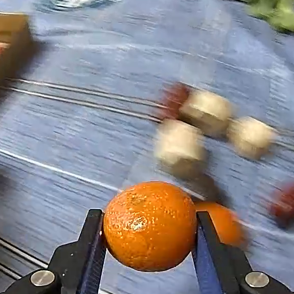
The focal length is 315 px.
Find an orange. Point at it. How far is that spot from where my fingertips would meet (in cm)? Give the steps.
Where the fingertips would meet: at (147, 223), depth ≈ 12.9 cm
Orange: at (149, 224), depth ≈ 10.5 cm
Ahead = object depth - fingertip depth = 10.5 - 12.9 = -2.4 cm
Right of the fingertips ≈ 0.0 cm
Down from the fingertips ≈ -0.6 cm
Distance = √(ahead² + right² + down²) = √((-2.4)² + 0.0² + (-0.6)²) = 2.5 cm
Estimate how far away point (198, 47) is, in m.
0.32
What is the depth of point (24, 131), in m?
0.26
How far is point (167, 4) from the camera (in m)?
0.40
